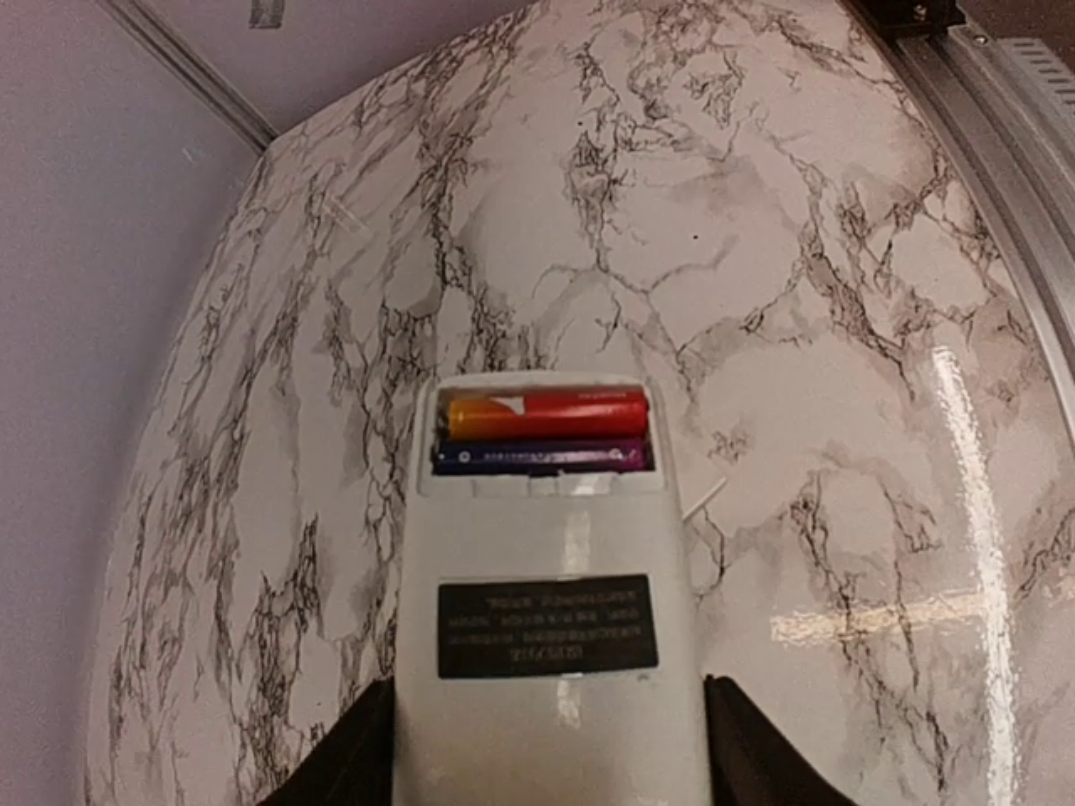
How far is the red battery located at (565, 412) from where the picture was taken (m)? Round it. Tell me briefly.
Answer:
The red battery located at (565, 412) sits 0.12 m from the camera.
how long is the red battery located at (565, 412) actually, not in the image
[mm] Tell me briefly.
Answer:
The maximum extent of the red battery located at (565, 412) is roughly 43 mm.
